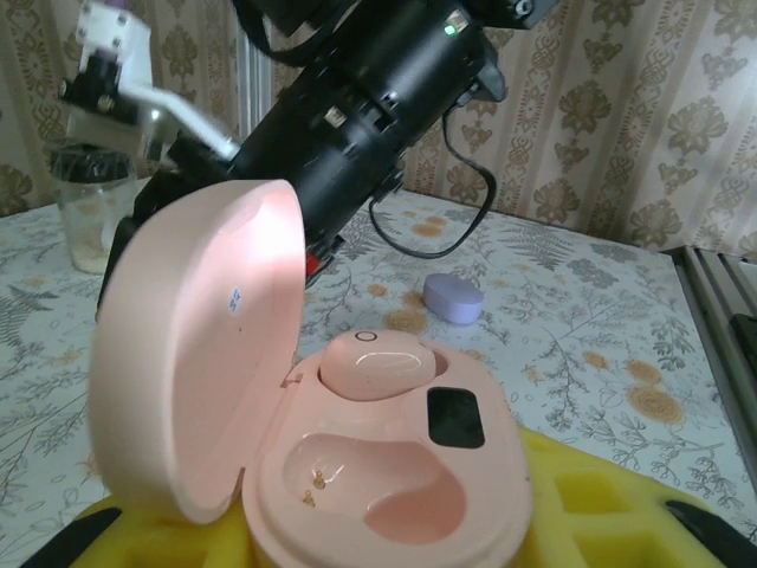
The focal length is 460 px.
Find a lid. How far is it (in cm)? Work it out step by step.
Location: (208, 372)
Endpoints: (165, 515), (222, 183)
Size in pixels = √((222 − 165)² + (515 − 183)²) = 337 px
Physical size ≈ 4.3 cm
Depth = focal length × physical size / size in pixels = 460 × 4.3 / 337 = 5.9 cm
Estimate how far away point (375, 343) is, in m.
0.09
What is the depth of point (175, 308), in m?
0.05
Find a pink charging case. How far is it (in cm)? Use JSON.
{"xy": [206, 420], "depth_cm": 5.9}
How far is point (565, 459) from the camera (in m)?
0.07
